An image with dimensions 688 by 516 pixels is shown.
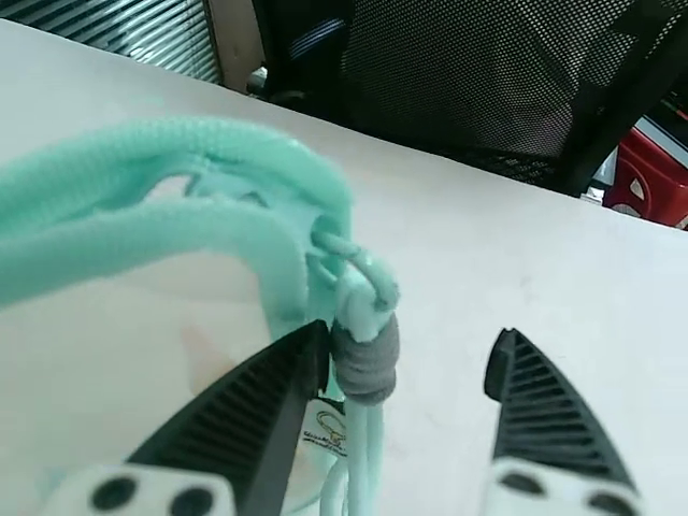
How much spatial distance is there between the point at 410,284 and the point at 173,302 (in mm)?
160

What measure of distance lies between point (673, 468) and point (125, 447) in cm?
31.7

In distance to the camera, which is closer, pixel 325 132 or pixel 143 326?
pixel 143 326

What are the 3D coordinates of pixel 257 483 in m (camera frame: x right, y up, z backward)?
(-0.017, -0.039, -0.084)

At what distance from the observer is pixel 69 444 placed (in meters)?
0.25

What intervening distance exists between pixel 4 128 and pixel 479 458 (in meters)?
0.43

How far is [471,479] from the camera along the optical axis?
0.889ft

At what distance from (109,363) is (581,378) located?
0.965 ft

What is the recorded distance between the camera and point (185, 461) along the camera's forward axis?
3.21 inches

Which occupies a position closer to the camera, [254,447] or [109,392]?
[254,447]

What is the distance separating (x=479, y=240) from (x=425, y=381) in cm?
13.4

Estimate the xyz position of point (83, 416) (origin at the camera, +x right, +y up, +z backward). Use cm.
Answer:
(-14.7, -8.5, -26.1)

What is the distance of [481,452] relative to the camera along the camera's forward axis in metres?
0.28

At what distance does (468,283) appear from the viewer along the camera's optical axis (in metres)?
0.36

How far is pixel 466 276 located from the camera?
1.180 feet

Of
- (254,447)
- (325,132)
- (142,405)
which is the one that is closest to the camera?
(254,447)

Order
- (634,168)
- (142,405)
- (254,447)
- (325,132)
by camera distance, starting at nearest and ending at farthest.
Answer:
1. (254,447)
2. (142,405)
3. (325,132)
4. (634,168)

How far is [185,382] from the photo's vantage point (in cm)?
28.1

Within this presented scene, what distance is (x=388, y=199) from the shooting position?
398mm

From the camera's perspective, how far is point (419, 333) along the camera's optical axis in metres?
0.32

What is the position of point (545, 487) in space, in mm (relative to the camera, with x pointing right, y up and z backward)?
(35, -43, -91)

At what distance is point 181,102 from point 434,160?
234 mm

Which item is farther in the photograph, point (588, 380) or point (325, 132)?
point (325, 132)
